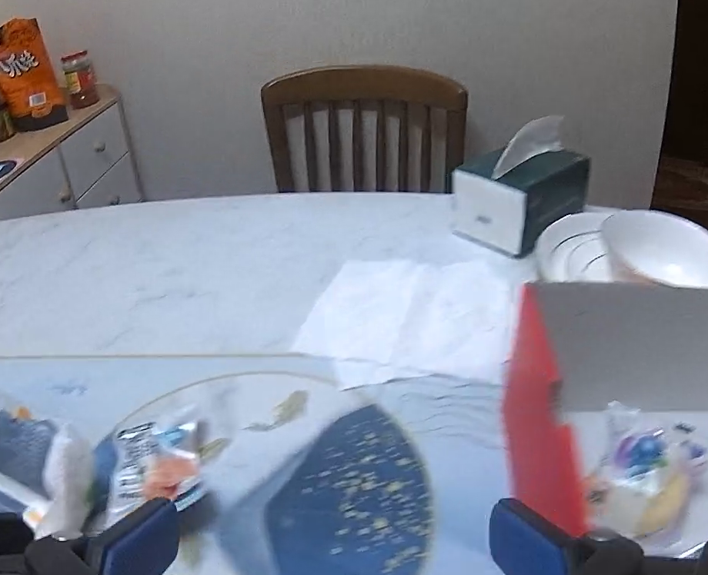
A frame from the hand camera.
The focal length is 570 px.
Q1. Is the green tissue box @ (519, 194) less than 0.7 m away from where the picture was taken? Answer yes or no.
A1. yes

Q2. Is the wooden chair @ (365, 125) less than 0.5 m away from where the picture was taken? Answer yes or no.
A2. no

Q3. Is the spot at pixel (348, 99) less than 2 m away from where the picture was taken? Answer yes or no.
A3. yes

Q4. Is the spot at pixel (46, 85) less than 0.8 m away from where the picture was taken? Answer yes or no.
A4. no

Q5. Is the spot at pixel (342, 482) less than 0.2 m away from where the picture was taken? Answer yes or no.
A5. no

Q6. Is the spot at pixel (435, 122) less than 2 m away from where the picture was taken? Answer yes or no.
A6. yes

